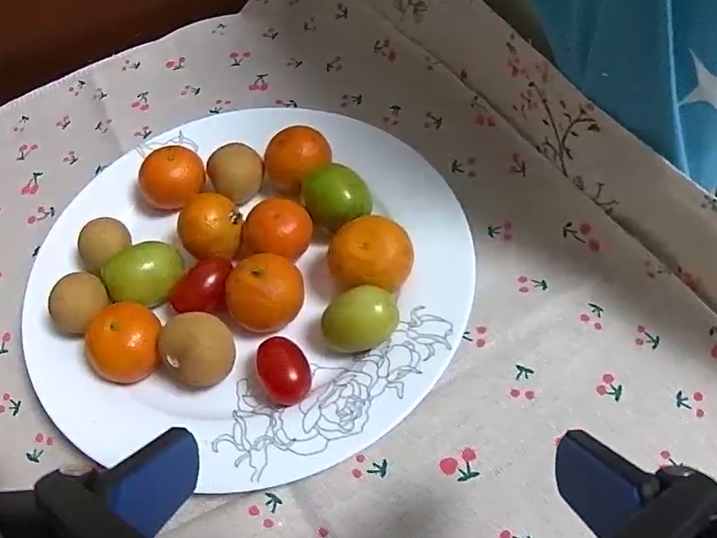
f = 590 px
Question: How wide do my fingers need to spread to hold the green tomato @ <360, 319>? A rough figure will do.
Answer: 3 centimeters.

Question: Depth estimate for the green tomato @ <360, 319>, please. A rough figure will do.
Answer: 22 centimeters.

